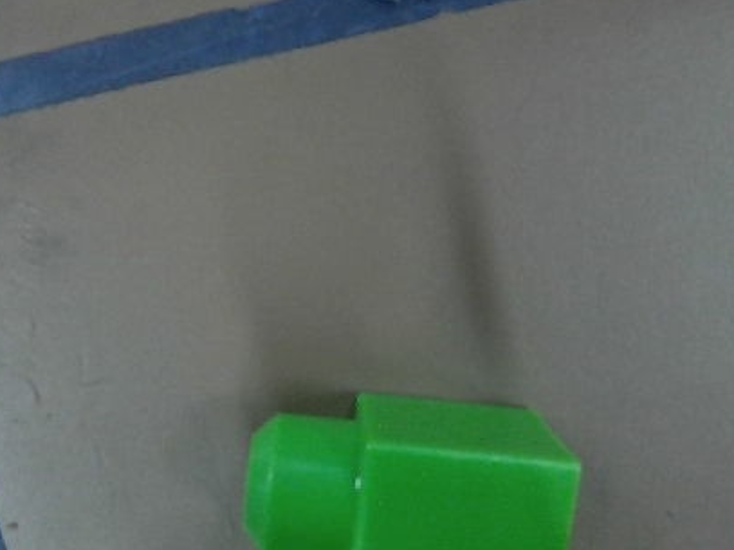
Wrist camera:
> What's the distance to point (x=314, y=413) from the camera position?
I'd estimate 17.3 cm.
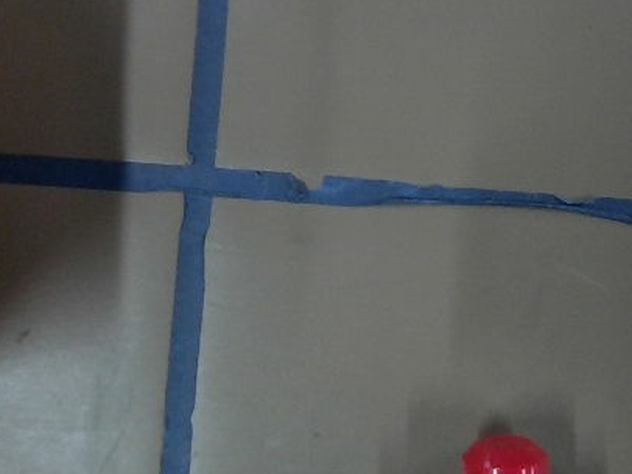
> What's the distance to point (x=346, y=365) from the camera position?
I'd estimate 24.2 cm.
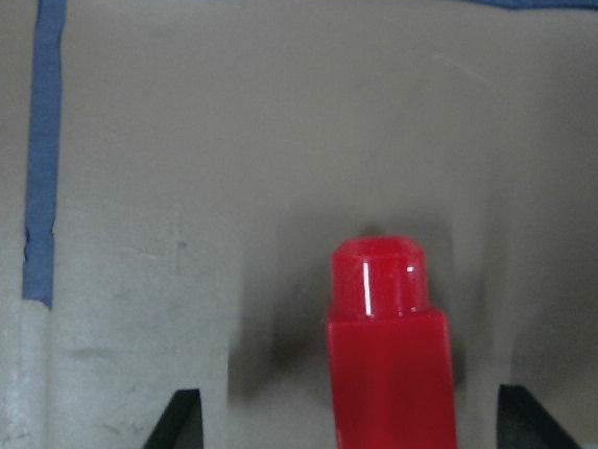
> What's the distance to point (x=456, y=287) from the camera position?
I'd estimate 15.3 cm.
